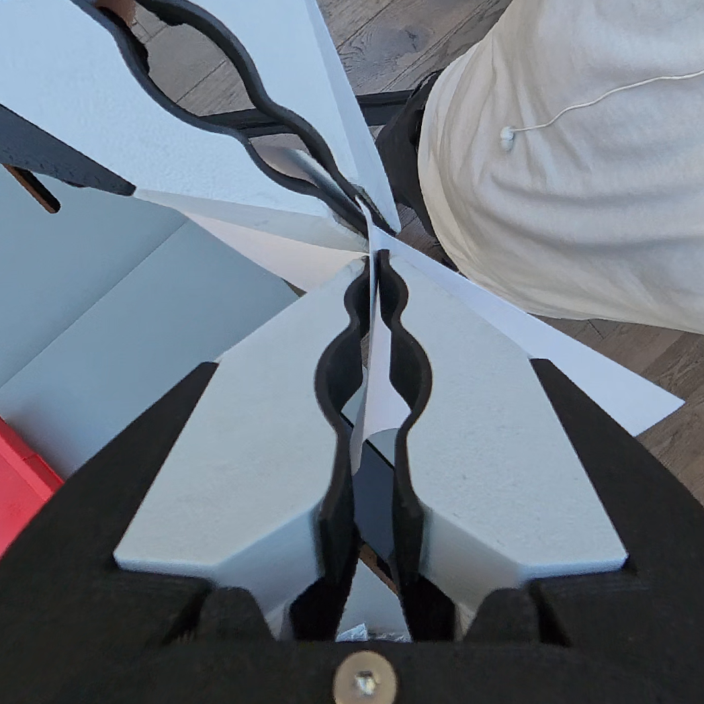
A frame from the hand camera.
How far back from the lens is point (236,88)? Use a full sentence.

The distance between the camera and point (236,88) comes out to 145.0cm.

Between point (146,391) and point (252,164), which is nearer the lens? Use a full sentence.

Measured from the camera, the closer of point (252,164) and point (146,391) is point (252,164).

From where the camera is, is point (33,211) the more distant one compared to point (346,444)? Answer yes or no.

Yes.

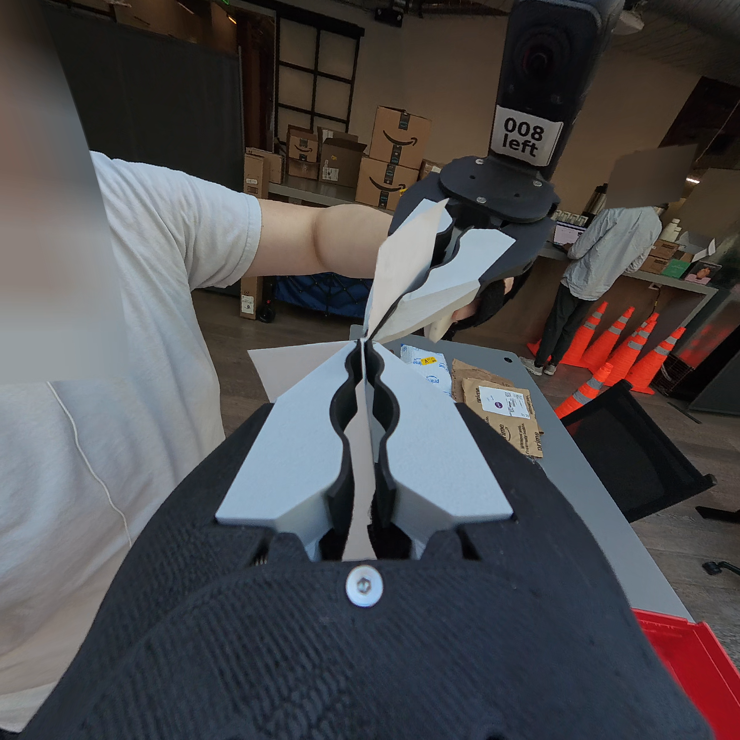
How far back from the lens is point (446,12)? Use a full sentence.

The distance between the camera and point (446,12) comes out to 313.6cm.

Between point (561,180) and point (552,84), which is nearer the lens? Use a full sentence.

Measured from the camera, the closer of point (552,84) and point (561,180) is point (552,84).

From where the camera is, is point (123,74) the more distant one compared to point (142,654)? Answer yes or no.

Yes.

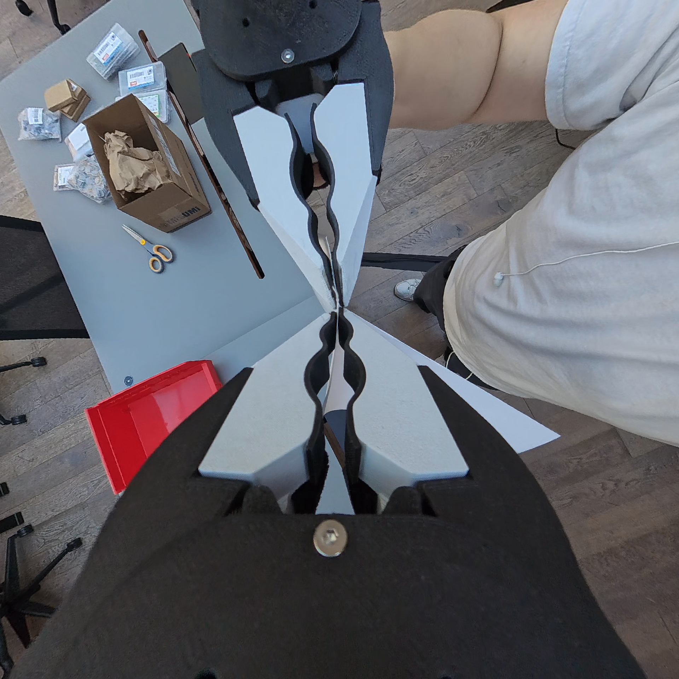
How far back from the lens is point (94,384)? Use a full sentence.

The distance between the camera and point (94,384) comes out to 175.9cm.

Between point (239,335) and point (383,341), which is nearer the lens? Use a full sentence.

Measured from the camera, the closer of point (383,341) and point (239,335) is point (383,341).

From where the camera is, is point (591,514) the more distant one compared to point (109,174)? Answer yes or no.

Yes.

